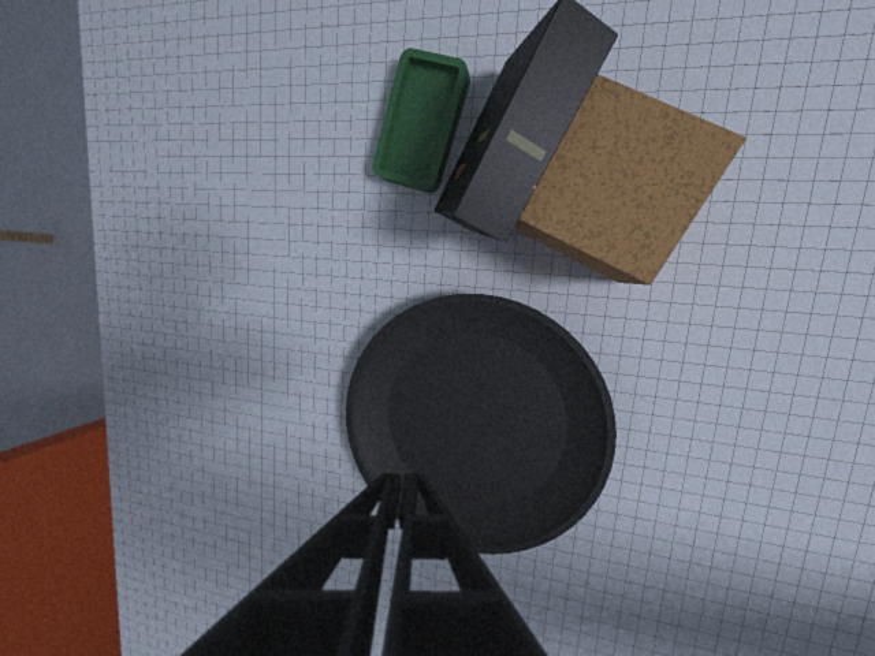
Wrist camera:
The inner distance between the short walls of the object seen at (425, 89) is 0.064 meters.
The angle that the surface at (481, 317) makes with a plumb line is 63°.
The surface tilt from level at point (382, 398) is 23°.
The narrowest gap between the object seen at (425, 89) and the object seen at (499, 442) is 0.065 meters.
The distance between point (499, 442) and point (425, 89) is 0.225 meters.
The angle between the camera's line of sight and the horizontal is 74°.
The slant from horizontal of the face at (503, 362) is 0°.
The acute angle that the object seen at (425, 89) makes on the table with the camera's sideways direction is 72°.
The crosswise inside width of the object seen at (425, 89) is 0.033 meters.
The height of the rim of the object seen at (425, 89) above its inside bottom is 0.008 meters.
